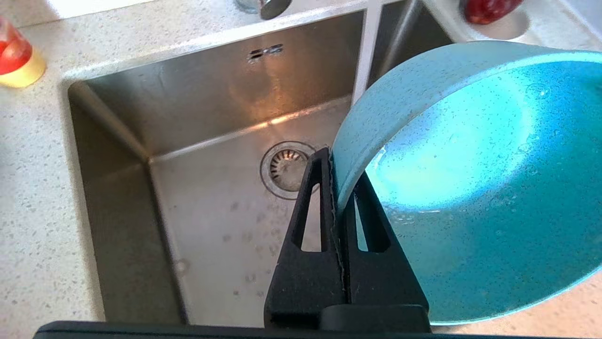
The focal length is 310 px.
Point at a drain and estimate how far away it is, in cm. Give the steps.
Location: (287, 156)
Opposite edges: (273, 193), (293, 141)
Apparent size = √((293 - 273)² + (193 - 141)²) = 56 px
Physical size ≈ 10.8 cm
Distance from the camera = focal length × physical size / apparent size = 310 × 10.8 / 56 = 59.8 cm
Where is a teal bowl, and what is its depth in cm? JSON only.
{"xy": [469, 134], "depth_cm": 16.2}
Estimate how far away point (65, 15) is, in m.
0.39
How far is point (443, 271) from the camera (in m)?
0.17
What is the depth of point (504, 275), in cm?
15.9
